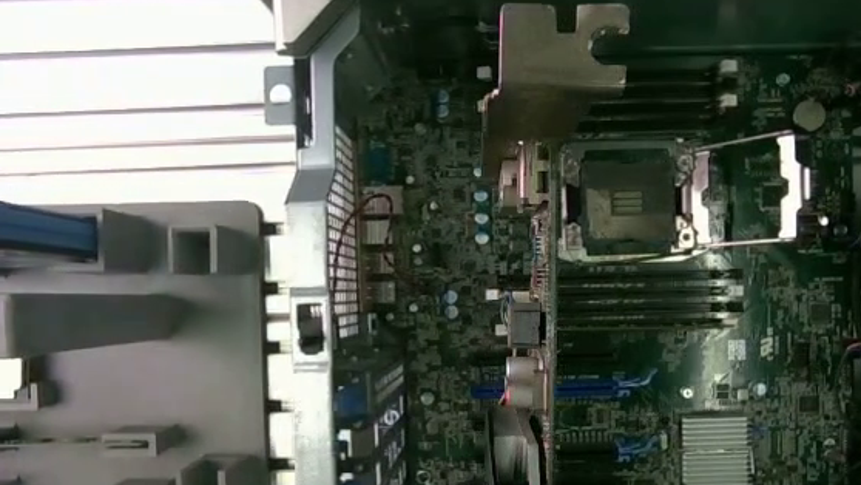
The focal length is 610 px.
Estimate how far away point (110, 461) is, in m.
0.40
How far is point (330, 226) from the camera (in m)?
0.29
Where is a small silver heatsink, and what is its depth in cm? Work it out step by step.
Pixel: (716, 457)
Endpoints: (682, 450), (750, 450)
Size in the image = 750 - 682 = 68 px
True size ≈ 4.3 cm
Distance = focal length × true size / size in the image = 610 × 4.3 / 68 = 38.6 cm
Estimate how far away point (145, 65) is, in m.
0.41
